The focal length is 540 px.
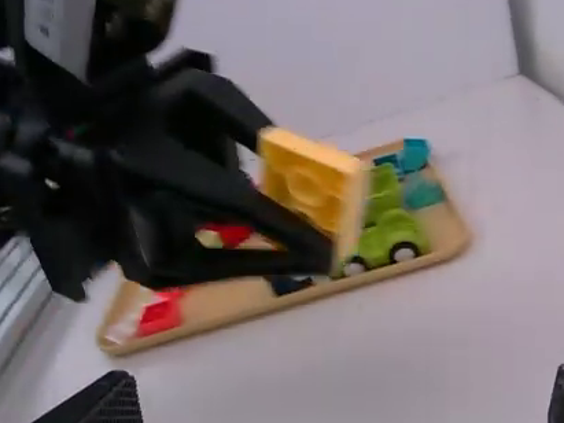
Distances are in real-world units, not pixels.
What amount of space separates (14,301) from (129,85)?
20.84 inches

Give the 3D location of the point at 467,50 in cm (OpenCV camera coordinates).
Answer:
(28.0, -24.5, 78.5)

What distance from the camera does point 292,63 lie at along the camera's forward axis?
0.802m

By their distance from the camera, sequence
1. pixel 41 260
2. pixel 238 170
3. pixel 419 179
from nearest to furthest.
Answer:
pixel 41 260 < pixel 238 170 < pixel 419 179

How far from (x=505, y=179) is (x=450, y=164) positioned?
3.28 inches

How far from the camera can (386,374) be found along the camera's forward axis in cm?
39.7

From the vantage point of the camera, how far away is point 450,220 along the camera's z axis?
1.741ft

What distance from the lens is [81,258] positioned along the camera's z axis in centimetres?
21.0

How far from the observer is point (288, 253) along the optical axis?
0.191 m

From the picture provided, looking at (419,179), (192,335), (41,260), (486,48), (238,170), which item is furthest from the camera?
(486,48)

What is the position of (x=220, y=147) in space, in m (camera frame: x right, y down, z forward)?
(-0.024, -0.026, 0.222)

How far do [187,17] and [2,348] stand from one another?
481 mm

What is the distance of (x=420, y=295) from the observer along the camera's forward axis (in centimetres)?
45.5

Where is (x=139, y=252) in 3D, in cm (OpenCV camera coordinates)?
(-5.2, 1.5, 20.6)

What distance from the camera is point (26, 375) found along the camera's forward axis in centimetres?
56.8

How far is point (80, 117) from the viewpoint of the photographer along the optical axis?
196mm

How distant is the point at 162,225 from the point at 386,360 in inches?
10.40

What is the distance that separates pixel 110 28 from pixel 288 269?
99 mm

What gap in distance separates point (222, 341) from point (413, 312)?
0.177m

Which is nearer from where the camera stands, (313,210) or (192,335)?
(313,210)

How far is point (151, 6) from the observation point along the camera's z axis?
18.6 cm

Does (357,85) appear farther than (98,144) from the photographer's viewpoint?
Yes
